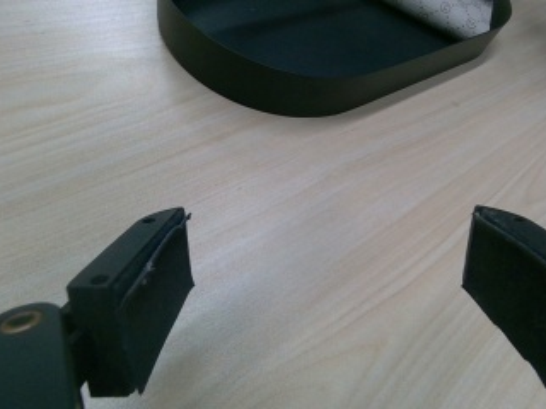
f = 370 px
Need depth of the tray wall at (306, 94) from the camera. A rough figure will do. 19 centimeters
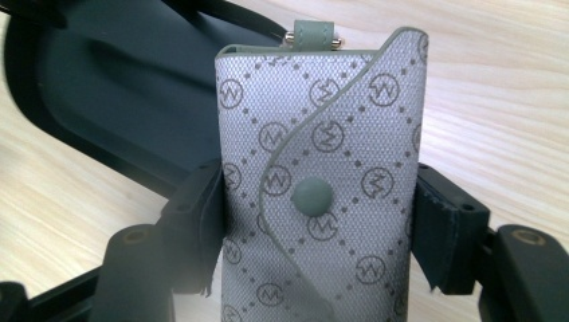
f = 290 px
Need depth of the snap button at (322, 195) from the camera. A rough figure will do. 8 centimeters
